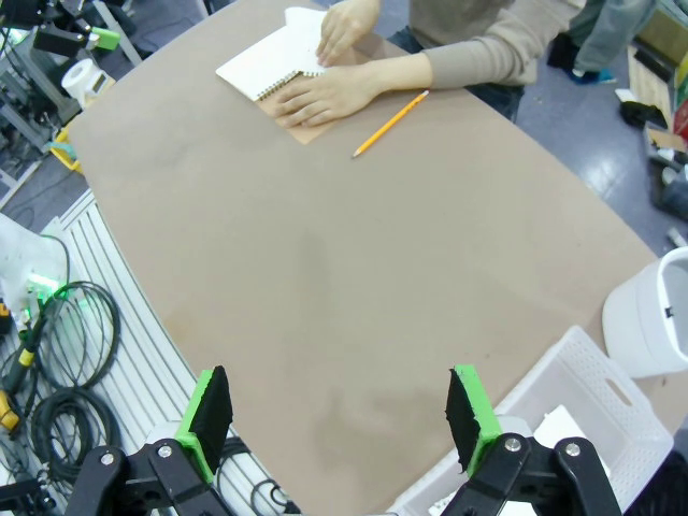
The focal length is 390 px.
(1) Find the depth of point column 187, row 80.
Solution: 0.670 m
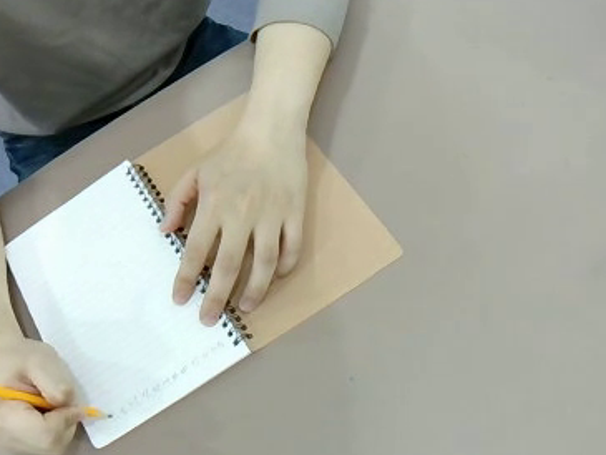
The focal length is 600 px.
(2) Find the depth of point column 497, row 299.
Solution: 0.439 m
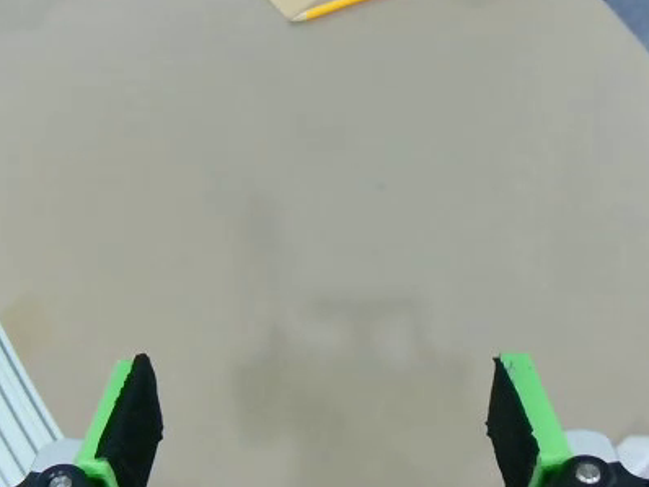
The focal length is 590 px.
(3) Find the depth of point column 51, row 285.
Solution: 0.444 m
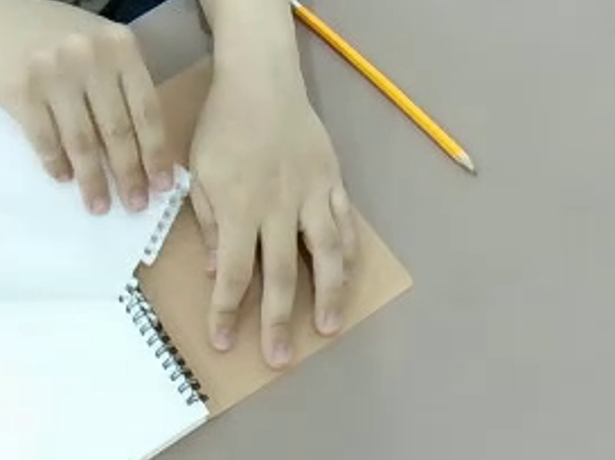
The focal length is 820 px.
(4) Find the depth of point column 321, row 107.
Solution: 0.515 m
